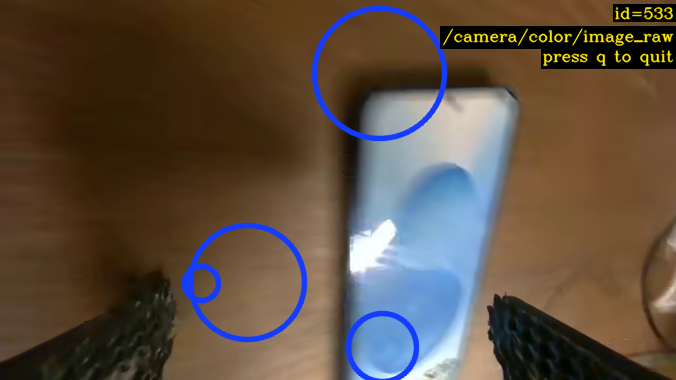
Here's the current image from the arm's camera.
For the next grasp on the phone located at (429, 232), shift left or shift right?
right
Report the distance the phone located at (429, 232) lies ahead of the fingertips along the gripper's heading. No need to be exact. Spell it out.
two inches
